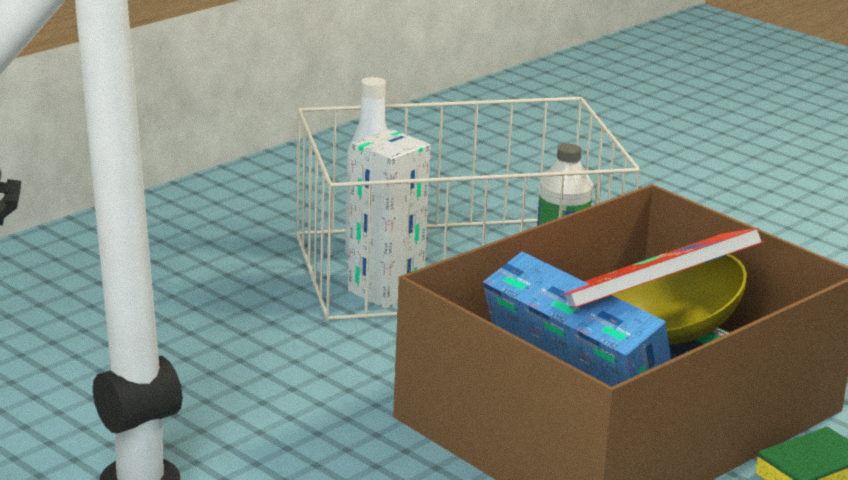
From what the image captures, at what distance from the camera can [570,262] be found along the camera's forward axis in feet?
6.80

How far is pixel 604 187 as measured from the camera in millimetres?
2550

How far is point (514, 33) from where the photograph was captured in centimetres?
296.4

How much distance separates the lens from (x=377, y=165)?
2.12 m

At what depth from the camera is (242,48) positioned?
2527 millimetres

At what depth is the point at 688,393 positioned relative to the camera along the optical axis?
1.78 metres

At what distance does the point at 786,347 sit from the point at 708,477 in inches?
6.21

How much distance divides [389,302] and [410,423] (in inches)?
10.93

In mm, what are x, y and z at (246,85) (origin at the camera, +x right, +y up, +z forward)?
(-250, 218, 2556)

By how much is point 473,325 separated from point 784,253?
0.41 meters

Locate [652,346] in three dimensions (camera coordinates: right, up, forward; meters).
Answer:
(0.230, -0.107, 1.828)

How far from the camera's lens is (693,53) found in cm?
308.4

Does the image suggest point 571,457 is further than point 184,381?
No

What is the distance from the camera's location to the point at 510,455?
1.83 metres

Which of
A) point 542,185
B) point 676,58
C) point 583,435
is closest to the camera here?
point 583,435

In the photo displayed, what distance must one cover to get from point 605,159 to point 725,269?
25.79 inches

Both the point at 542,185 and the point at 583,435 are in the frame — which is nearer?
the point at 583,435
